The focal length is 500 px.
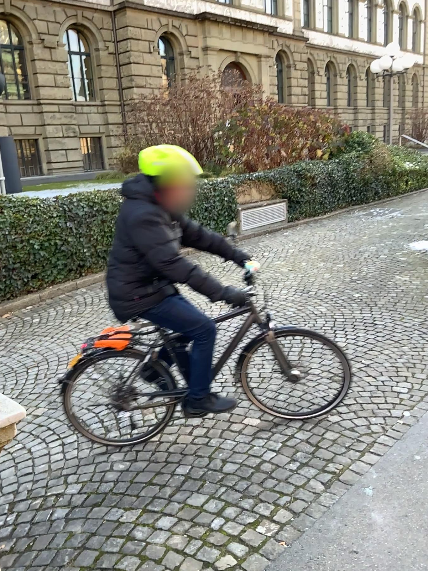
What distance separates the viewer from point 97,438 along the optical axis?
129 inches

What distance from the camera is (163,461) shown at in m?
2.94

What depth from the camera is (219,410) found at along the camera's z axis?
116 inches

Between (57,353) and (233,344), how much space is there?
2.54 meters

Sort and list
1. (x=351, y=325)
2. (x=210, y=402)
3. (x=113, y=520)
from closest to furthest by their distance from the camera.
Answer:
(x=113, y=520), (x=210, y=402), (x=351, y=325)

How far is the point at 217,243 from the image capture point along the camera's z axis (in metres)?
3.07

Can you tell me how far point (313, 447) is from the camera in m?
2.92

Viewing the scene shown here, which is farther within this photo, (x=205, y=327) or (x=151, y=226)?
(x=205, y=327)

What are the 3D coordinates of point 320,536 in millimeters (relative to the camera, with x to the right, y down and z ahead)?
(469, 1106, 2213)

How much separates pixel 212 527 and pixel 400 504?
905 mm

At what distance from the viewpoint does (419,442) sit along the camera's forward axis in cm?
289

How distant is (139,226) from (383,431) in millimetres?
1920

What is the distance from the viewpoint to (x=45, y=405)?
400 centimetres

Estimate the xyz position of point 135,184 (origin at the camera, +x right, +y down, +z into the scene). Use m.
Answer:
(-0.40, -0.51, 2.51)

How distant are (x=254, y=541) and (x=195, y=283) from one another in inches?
48.2

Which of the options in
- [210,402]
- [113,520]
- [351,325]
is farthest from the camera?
[351,325]

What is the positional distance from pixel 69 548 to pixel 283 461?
1.18 m

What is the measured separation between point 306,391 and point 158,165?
2.06m

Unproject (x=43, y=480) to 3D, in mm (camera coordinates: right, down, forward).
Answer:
(-992, 1133, 2926)

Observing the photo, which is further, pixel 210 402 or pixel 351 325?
pixel 351 325

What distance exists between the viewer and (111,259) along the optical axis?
2.61 meters

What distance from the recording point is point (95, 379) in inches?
158
